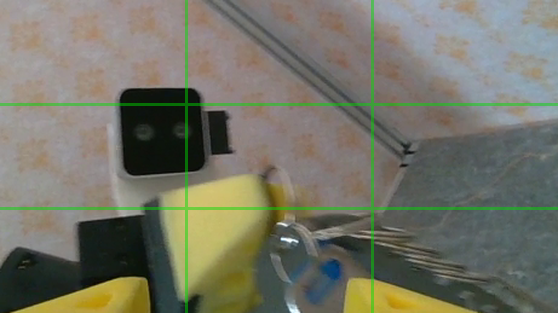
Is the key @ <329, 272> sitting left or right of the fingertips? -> right
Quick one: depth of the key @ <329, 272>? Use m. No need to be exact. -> 0.13
